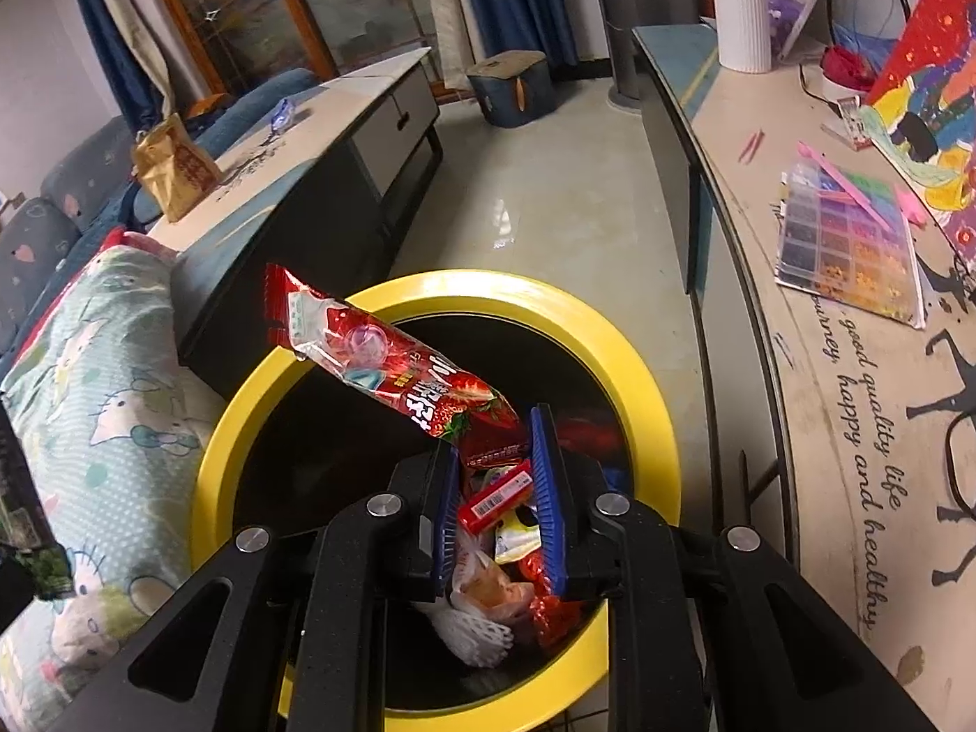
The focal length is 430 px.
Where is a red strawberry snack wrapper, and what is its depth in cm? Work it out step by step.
Position in the image: (387, 371)
Endpoints: (372, 398), (411, 337)
Size in the image = √((411 - 372)² + (398 - 337)²) = 72 px
True size ≈ 2.1 cm
Depth = focal length × true size / size in the image = 430 × 2.1 / 72 = 12.5 cm
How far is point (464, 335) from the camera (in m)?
0.276
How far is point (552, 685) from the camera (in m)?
0.112
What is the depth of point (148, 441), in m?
0.201
